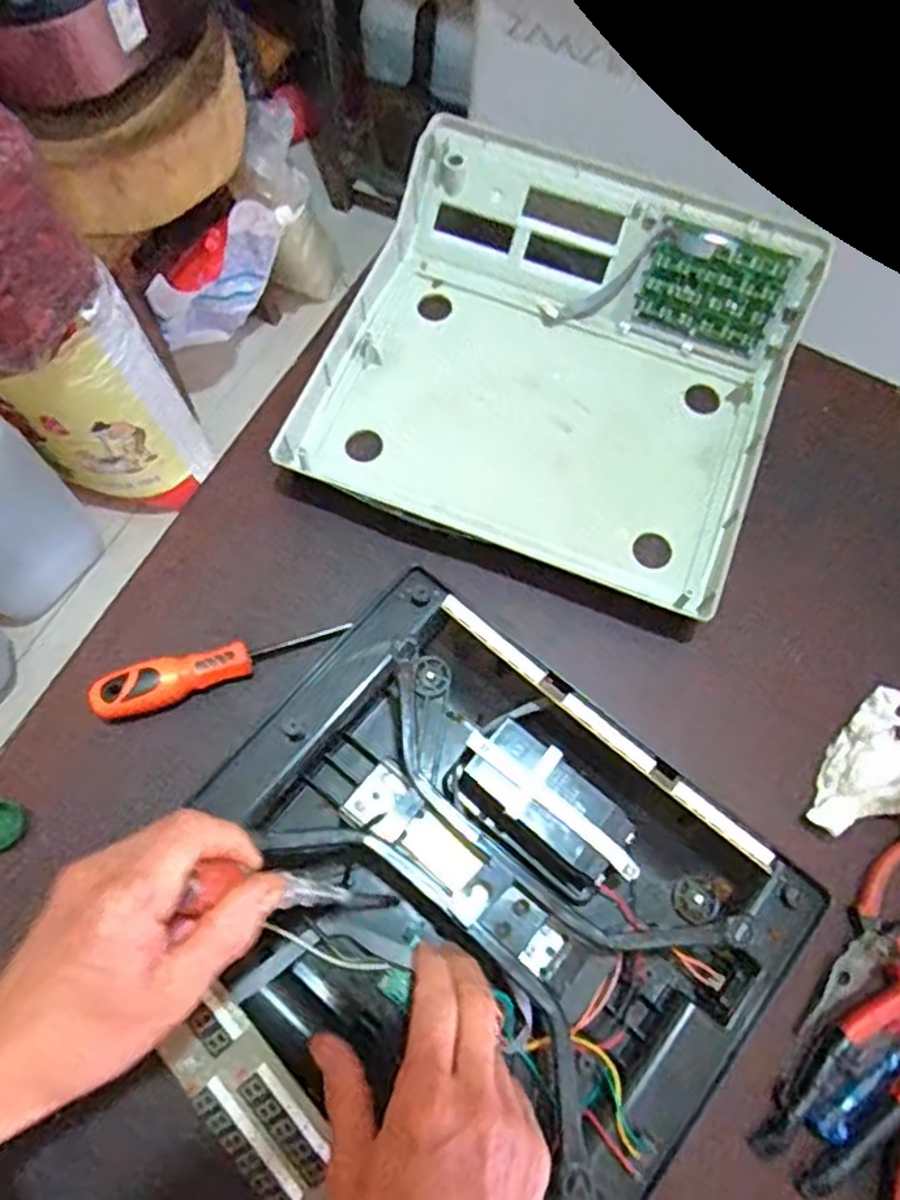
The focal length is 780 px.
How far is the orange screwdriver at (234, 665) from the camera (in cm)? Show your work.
Edges: (87, 702), (353, 625)
True span parallel to the image plane ≈ 19.2 cm
Span in pixels = sqrt((353 - 87)^2 + (702 - 625)^2) = 277 px
Distance from the camera = focal length * true span / span in pixels = 780 * 19.2 / 277 = 54.1 cm
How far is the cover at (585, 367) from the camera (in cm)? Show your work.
Edges: (344, 314), (764, 453)
True span parallel to the image plane ≈ 35.5 cm
Span in pixels = sqrt((764 - 344)^2 + (453 - 314)^2) = 442 px
Distance from the camera = focal length * true span / span in pixels = 780 * 35.5 / 442 = 62.6 cm
